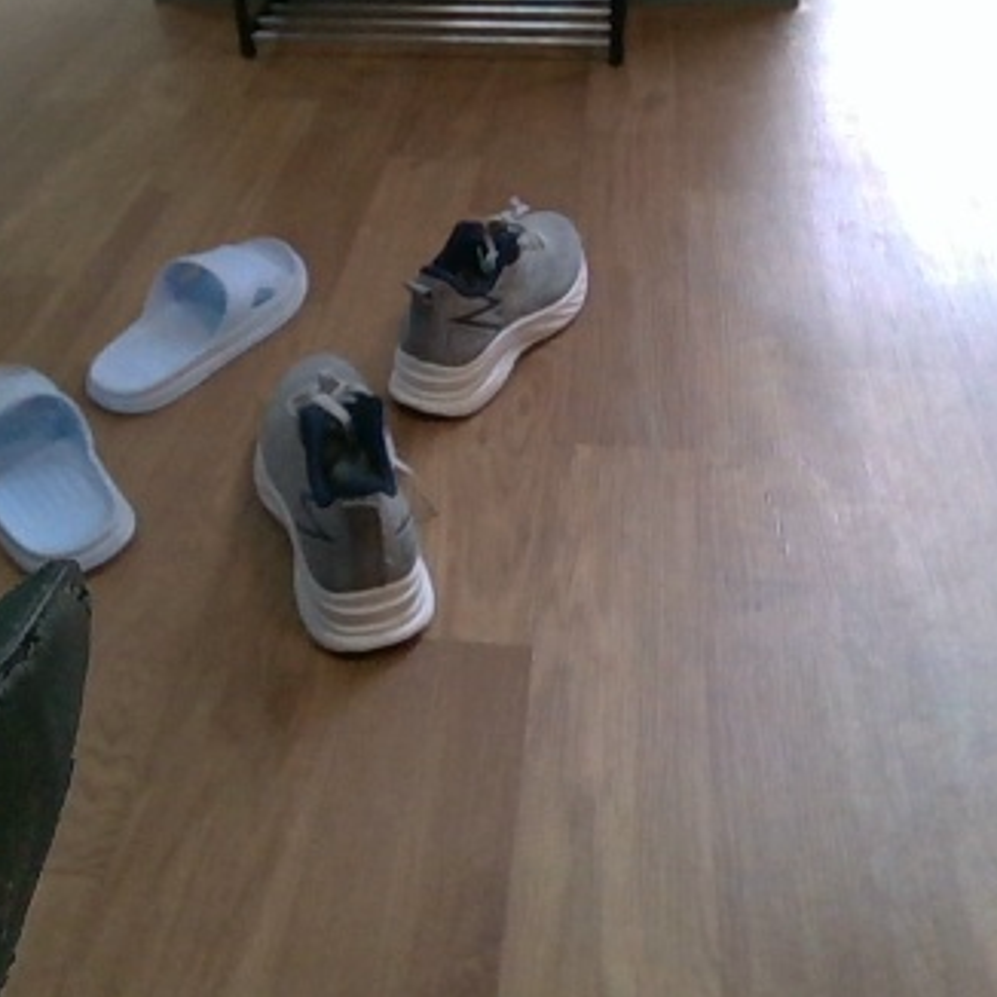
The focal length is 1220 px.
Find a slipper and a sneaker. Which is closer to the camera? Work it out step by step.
Slipper: at (221, 301), depth ≈ 100.9 cm
Sneaker: at (322, 469), depth ≈ 73.5 cm
Compare the depths: 73.5 < 100.9
Closer: sneaker
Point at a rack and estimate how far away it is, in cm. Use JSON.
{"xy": [588, 13], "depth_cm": 172.9}
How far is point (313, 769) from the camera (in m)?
0.679
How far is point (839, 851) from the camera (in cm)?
62.9
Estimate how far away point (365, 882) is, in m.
0.622
